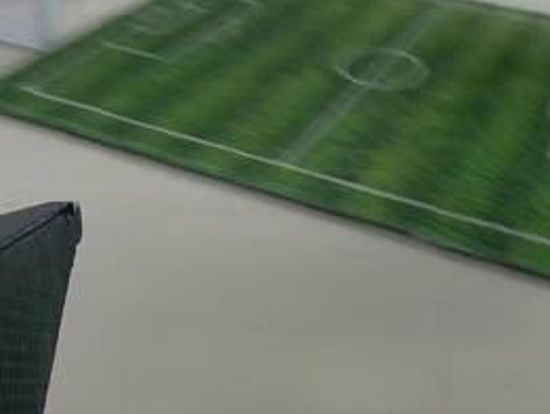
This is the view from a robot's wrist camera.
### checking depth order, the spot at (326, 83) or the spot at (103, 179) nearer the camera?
The spot at (103, 179)

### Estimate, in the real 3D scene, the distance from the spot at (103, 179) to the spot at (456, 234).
0.109 metres

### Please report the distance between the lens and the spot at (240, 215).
0.244 metres

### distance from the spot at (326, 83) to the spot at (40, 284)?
0.238 metres

